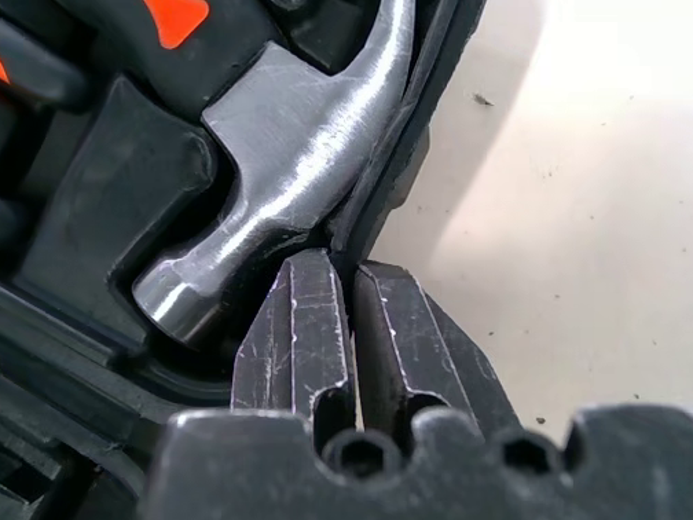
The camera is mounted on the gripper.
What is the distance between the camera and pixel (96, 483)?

Somewhere near 10.1 cm.

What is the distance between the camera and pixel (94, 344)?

Somewhere near 9.0 cm.

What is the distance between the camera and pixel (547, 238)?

Somewhere near 12.6 cm.

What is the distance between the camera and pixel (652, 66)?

Somewhere near 12.6 cm.

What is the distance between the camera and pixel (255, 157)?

Somewhere near 9.4 cm.

